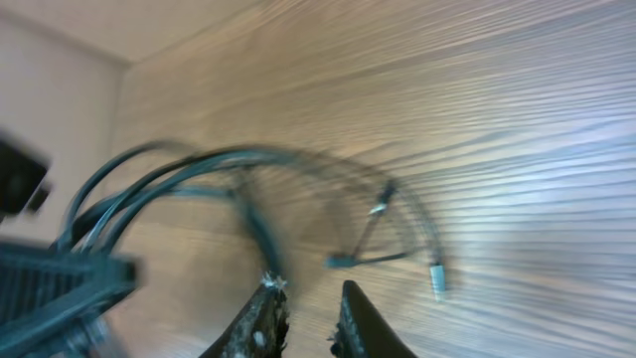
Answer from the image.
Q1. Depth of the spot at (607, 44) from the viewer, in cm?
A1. 25.2 cm

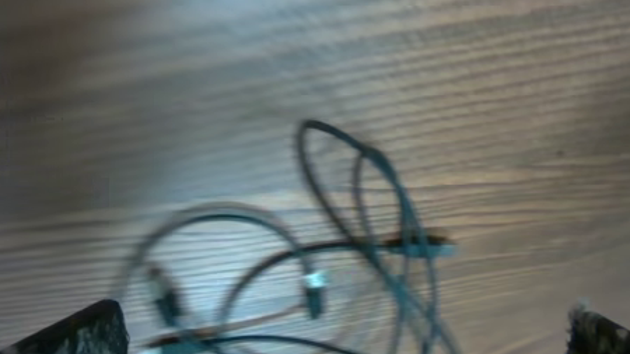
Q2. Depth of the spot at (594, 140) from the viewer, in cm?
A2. 31.2 cm

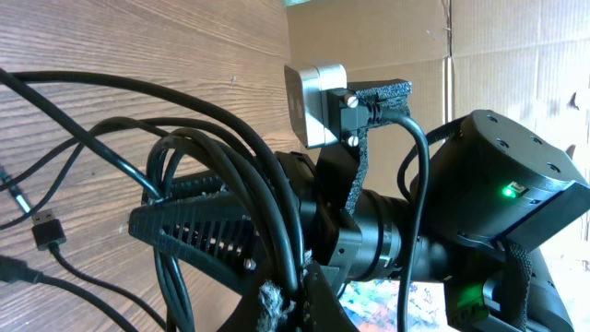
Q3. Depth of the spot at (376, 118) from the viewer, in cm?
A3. 14.6 cm

